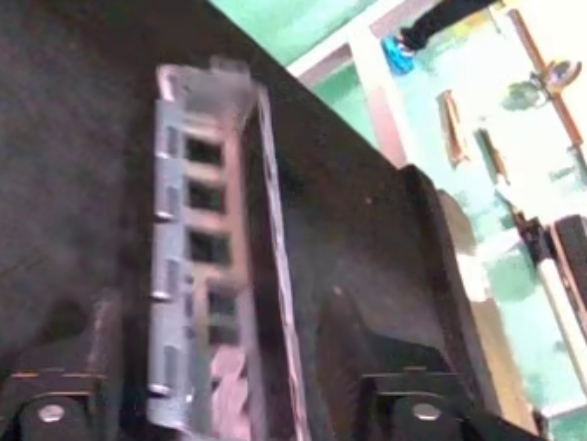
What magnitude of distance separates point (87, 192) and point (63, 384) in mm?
81

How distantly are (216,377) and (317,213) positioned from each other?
14.2 centimetres

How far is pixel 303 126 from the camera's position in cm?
34.2

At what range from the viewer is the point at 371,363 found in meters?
0.138

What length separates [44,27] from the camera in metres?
0.212

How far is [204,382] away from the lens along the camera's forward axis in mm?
179

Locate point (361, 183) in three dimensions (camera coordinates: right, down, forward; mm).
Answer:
(31, -17, 374)

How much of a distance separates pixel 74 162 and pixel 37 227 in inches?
1.11

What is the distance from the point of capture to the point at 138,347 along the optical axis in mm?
184

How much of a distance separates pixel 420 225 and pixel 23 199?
0.282 m

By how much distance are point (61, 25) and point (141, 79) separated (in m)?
0.032

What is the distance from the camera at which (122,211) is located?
20.3 centimetres

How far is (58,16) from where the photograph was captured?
21.9cm

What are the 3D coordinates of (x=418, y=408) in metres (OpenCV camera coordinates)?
(0.020, 0.030, 0.123)

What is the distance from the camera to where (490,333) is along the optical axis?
1.354 ft

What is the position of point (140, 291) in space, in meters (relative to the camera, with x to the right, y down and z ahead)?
(-0.040, 0.019, 0.195)

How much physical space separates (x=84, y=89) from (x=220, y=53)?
3.80 inches

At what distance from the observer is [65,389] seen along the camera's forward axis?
12.2 centimetres
